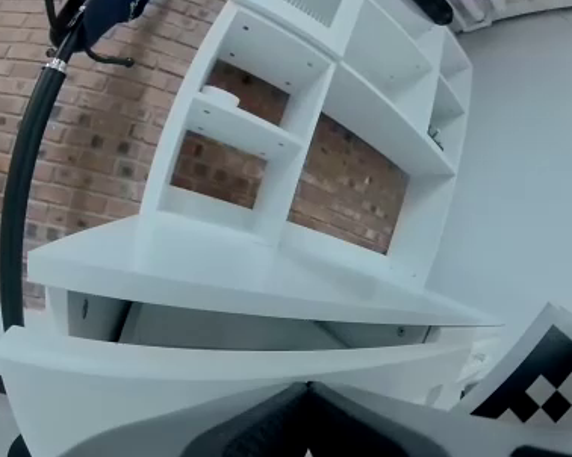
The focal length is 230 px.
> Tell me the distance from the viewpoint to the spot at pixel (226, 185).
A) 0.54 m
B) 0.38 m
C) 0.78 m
C
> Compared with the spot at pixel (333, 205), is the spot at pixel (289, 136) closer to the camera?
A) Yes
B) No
A
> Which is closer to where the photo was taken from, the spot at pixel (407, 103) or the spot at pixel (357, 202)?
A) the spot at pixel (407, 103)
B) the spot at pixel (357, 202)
A
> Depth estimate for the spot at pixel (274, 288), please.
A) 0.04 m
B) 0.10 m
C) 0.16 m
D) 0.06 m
C
